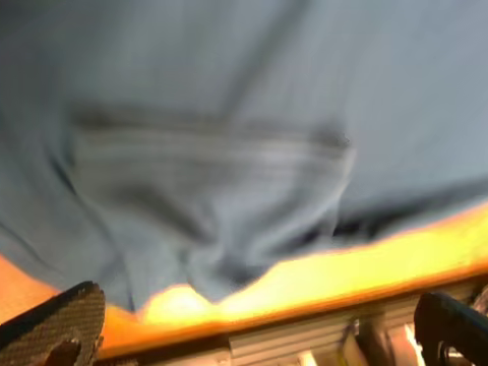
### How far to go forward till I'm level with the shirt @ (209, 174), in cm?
Approximately 11.9 centimeters.

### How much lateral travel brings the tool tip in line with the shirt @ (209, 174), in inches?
From here, 1.3 inches left.

